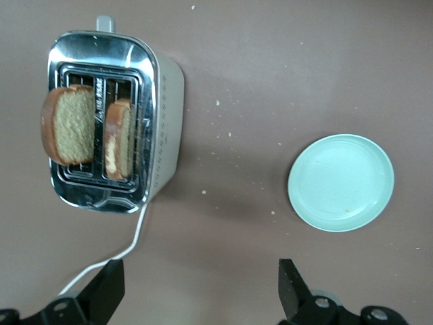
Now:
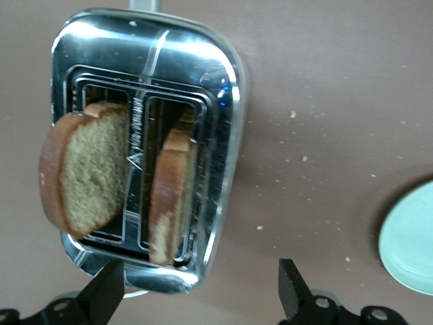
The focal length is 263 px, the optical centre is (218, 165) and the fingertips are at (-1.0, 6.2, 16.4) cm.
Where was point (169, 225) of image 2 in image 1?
[116, 143]
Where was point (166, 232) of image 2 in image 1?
[114, 147]
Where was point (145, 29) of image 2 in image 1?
[102, 40]
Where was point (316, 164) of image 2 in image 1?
[239, 138]
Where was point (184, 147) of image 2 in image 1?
[126, 104]
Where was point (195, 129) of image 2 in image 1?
[132, 95]
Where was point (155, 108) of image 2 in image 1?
[112, 89]
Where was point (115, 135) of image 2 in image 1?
[87, 104]
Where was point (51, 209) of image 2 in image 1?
[47, 139]
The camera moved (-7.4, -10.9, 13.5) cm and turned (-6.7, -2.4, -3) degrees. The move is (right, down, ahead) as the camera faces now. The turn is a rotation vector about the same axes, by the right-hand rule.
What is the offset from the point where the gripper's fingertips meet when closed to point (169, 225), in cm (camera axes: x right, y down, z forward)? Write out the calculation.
Match in image 1: (116, 143)
Lens distortion: small
Without the rotation = (116, 143) rotated by (6.7, 2.4, 3) degrees = (129, 107)
Disparity in y = 107 - 225 = -118 px
Pixels from centre = 107 - 165 = -58 px
Depth = (focal length * move down - pixels from centre * move ahead) / disparity = (263 * (-10.9) - (-58) * 13.5) / (-118) = (-2866.7 - (-783)) / (-118) = -2083.7 / (-118) = 17.7 cm
Right of the camera = (x - centre x) * depth / focal length = (169 - 218) * 17.7 / 263 = -3.3 cm
Down from the camera = (y - centre y) * depth / focal length = (225 - 165) * 17.7 / 263 = 4.0 cm
From the fingertips = (right, down, depth) - fingertips = (-3.3, 4.0, 17.7) - (-1.0, 6.2, 16.4) = (-2.3, -2.2, 1.3) cm
Between the fingers? no
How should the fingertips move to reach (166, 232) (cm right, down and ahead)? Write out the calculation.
Match in image 1: (114, 147)
Lens distortion: small
Without the rotation = (114, 147) rotated by (6.7, 2.4, 3) degrees = (127, 111)
Disparity in y = 111 - 232 = -121 px
Pixels from centre = 111 - 165 = -54 px
Depth = (focal length * move down - pixels from centre * move ahead) / disparity = (263 * (-10.9) - (-54) * 13.5) / (-121) = (-2866.7 - (-729)) / (-121) = -2137.7 / (-121) = 17.7 cm
Right of the camera = (x - centre x) * depth / focal length = (166 - 218) * 17.7 / 263 = -3.5 cm
Down from the camera = (y - centre y) * depth / focal length = (232 - 165) * 17.7 / 263 = 4.5 cm
From the fingertips = (right, down, depth) - fingertips = (-3.5, 4.5, 17.7) - (-1.0, 6.2, 16.4) = (-2.5, -1.7, 1.3) cm
Between the fingers? maybe
